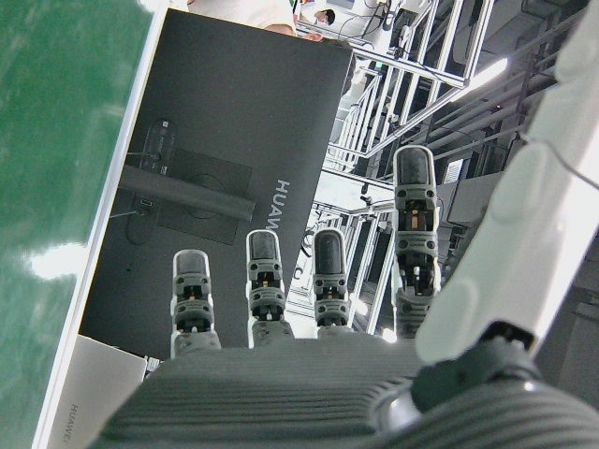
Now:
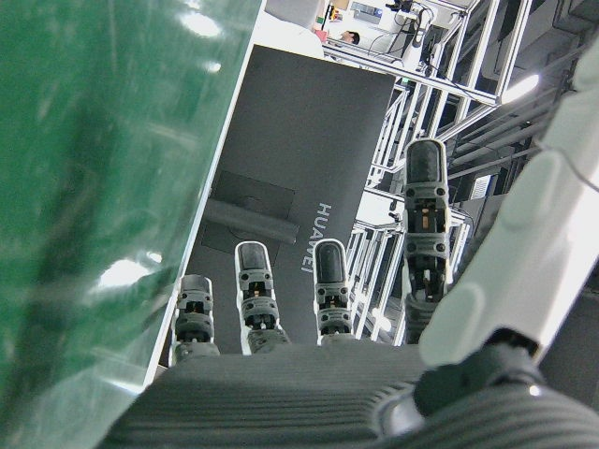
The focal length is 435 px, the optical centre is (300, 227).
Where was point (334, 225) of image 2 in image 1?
[293, 202]
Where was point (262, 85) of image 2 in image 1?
[216, 59]
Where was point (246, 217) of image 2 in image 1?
[200, 194]
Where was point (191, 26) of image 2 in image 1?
out of view
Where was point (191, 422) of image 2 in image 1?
on the gripper
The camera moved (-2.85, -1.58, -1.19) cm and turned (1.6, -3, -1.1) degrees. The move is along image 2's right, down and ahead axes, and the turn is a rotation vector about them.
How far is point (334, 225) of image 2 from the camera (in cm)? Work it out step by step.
Match in image 1: (293, 202)
Lens distortion: small
With the camera's turn undone = (293, 202) rotated by (-1.6, 3, 1.1) degrees = (316, 214)
Disparity in x = 316 - 334 = -18 px
Pixels from centre = 316 - 300 = 16 px
Depth = (focal length × move right - pixels from centre × move ahead) / disparity = (435 × (-2.85) - 16 × (-1.19)) / (-18) = (-1239.75 - (-19.04)) / (-18) = -1220.71 / (-18) = 67.8 cm
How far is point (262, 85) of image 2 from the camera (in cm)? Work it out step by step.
Match in image 1: (216, 59)
Lens distortion: small
With the camera's turn undone = (216, 59) rotated by (-1.6, 3, 1.1) degrees = (243, 73)
Disparity in x = 243 - 262 = -19 px
Pixels from centre = 243 - 300 = -57 px
Depth = (focal length × move right - pixels from centre × move ahead) / disparity = (435 × (-2.85) - (-57) × (-1.19)) / (-19) = (-1239.75 - 67.83) / (-19) = -1307.58 / (-19) = 68.8 cm
